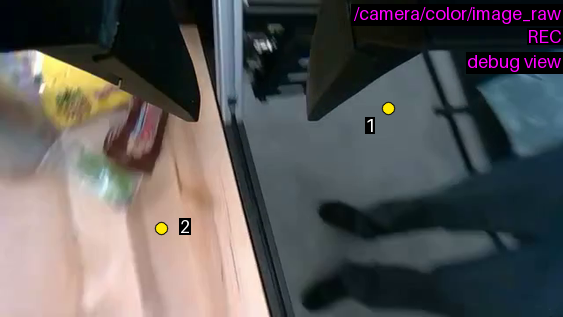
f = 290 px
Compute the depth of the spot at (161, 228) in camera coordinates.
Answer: About 23.3 centimetres from the camera.
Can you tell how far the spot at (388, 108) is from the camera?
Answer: The depth is 121.6 centimetres.
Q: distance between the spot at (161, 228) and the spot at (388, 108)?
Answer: It comes to 116.9 centimetres.
